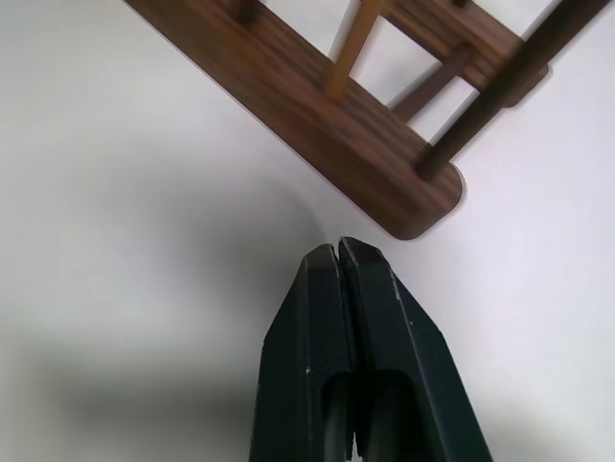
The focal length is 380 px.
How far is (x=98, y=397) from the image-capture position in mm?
85

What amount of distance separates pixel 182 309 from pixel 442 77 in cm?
13.4

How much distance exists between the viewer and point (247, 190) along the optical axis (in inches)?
4.75

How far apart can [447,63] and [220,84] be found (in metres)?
0.10

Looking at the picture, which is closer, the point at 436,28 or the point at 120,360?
the point at 120,360

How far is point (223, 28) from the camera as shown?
122mm

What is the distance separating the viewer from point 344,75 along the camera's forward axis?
0.10 m

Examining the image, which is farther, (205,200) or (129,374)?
(205,200)

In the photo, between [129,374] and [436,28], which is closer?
[129,374]

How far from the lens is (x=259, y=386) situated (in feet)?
0.19

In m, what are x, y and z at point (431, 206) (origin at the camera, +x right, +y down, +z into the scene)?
(0.038, -0.007, 0.111)

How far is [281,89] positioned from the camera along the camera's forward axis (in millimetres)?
116

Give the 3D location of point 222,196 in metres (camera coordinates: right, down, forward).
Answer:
(-0.025, -0.010, 0.117)

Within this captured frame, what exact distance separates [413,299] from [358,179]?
52 millimetres

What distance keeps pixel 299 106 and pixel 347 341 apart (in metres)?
0.07

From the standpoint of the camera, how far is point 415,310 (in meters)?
0.07

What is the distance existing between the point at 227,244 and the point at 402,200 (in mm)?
52

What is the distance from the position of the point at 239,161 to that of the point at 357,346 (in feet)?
0.26

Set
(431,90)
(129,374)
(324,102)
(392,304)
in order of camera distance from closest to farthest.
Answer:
(392,304) < (129,374) < (324,102) < (431,90)

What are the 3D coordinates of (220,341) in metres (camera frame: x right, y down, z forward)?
(-0.021, 0.028, 0.096)

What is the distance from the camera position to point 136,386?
0.287 ft

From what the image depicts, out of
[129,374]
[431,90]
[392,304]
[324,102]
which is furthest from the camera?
[431,90]

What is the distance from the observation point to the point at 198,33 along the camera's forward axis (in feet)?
0.42
